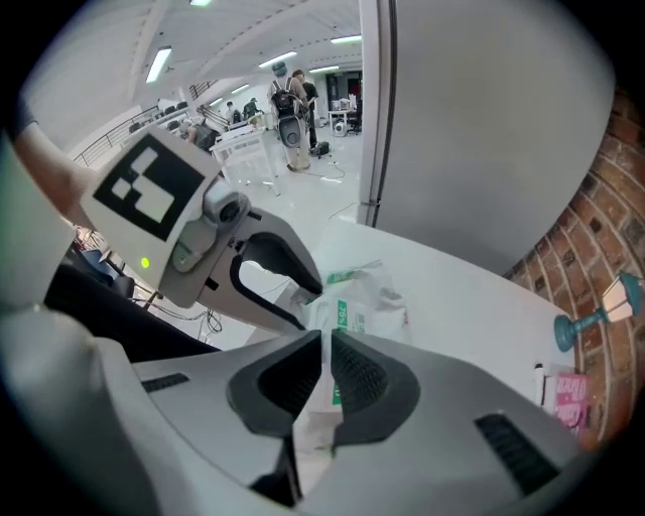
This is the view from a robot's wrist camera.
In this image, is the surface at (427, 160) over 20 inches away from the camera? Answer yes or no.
No.
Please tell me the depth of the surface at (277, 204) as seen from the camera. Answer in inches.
69.4 inches.
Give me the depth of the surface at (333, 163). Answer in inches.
93.5 inches.
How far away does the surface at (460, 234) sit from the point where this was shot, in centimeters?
33.9 centimeters.
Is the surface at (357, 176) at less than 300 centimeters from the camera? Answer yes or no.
Yes.
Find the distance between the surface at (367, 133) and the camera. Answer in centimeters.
27.3 centimeters.
